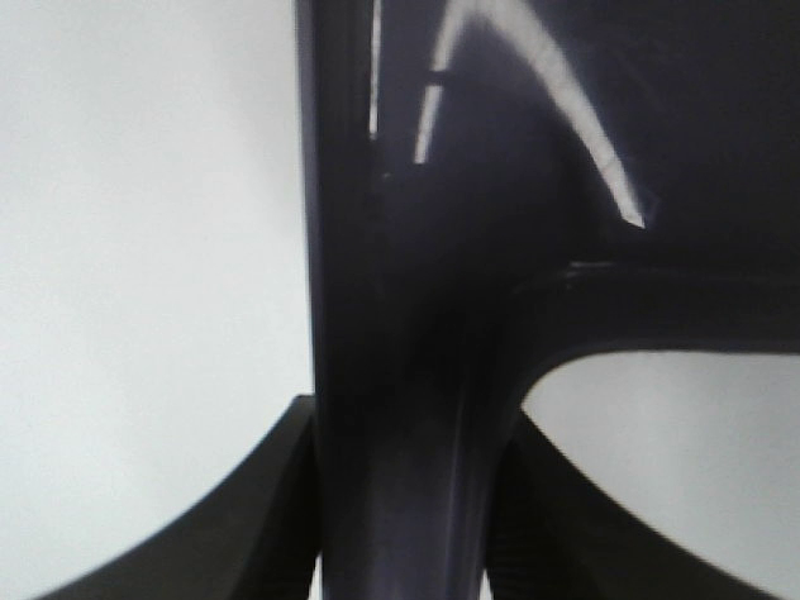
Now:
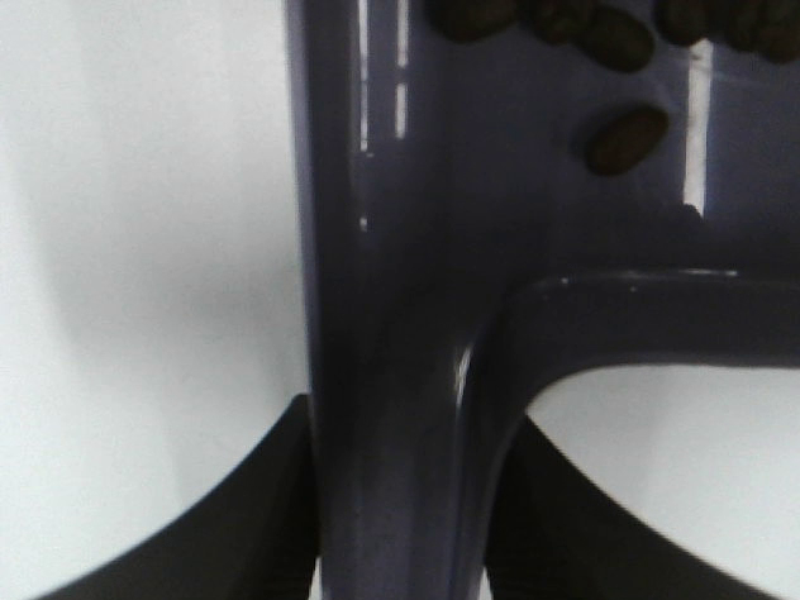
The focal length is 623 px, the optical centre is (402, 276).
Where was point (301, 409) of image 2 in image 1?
on the gripper
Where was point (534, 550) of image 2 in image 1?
on the gripper
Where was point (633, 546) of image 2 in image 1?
on the gripper
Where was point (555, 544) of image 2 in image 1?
on the gripper
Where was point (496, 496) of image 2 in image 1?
on the gripper
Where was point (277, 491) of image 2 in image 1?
on the gripper
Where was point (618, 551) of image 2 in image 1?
on the gripper
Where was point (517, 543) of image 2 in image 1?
on the gripper
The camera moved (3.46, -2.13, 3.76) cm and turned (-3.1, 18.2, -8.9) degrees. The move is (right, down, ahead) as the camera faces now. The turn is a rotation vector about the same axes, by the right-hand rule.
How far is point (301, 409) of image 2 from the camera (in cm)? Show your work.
In image 1: it moves with the camera, so can't triangulate
Depth ≈ 10.8 cm
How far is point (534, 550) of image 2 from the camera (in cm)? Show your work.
In image 1: it moves with the camera, so can't triangulate
Depth ≈ 8.2 cm
